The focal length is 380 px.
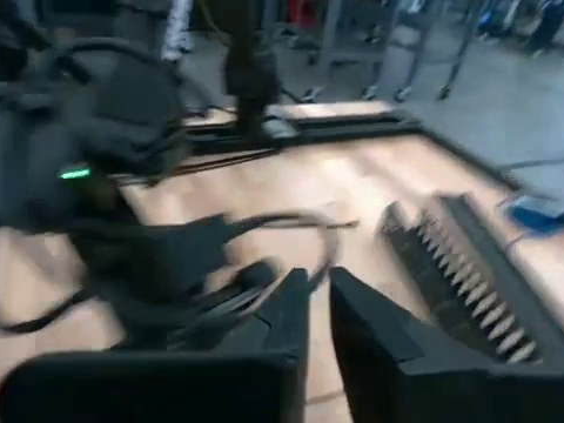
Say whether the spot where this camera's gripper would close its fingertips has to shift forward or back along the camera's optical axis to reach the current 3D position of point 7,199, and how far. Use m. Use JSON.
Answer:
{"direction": "forward", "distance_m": 0.071}

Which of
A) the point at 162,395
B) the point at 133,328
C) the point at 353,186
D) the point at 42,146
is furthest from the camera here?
the point at 353,186

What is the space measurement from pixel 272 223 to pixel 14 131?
0.33 meters

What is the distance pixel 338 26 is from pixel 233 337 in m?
3.72

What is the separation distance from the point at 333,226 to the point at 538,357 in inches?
10.12

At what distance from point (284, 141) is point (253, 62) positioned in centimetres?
15.6

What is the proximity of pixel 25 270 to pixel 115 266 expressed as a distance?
206mm

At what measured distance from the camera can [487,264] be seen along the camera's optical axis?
47.5 cm

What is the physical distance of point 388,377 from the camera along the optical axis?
6.2 cm

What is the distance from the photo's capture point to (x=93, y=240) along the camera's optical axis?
23.6cm

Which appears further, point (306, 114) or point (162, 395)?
point (306, 114)

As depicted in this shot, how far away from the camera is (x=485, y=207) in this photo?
59.2cm

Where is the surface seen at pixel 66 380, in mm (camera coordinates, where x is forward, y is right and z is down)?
(34, -19, 15)

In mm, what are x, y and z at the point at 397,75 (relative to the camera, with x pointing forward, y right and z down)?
(3640, 1110, -1301)

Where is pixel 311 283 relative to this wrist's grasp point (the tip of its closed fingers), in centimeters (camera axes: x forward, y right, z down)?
(30.1, 2.2, 5.9)

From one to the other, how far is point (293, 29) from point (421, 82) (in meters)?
1.38

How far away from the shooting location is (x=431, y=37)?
336.0cm

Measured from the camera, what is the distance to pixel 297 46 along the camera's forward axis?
11.952 ft

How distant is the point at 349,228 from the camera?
1.641 ft

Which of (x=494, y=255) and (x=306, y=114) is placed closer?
(x=494, y=255)

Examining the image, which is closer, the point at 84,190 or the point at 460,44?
the point at 84,190

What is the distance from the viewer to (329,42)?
10.142ft

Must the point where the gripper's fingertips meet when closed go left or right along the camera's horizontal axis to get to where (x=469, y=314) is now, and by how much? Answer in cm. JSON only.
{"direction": "right", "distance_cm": 15.9}

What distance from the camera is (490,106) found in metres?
3.51

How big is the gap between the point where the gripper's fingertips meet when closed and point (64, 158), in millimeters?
153

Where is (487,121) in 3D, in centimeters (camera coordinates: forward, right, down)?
(323.2, 175.2, -76.8)

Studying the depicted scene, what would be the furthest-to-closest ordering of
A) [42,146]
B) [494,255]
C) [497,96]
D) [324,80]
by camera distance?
[497,96], [324,80], [494,255], [42,146]
